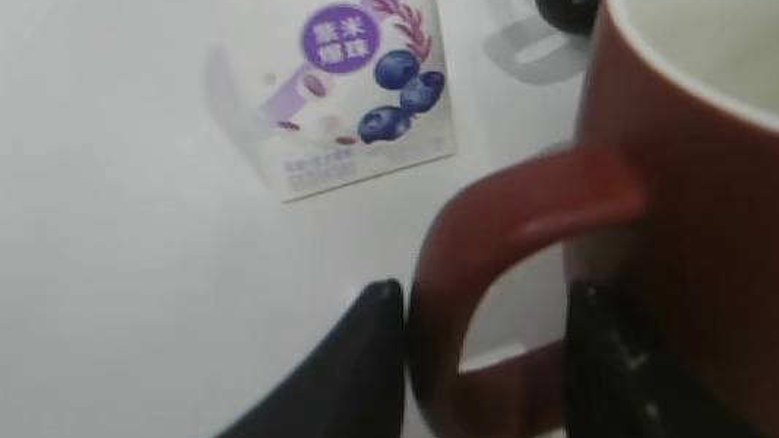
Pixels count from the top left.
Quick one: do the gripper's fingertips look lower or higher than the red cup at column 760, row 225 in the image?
The gripper's fingertips are lower in the image.

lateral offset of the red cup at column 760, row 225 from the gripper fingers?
Just about 1.4 inches right.

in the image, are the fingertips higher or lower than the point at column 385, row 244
The fingertips are lower in the image.

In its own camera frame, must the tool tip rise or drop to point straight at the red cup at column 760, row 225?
Move the hand up.

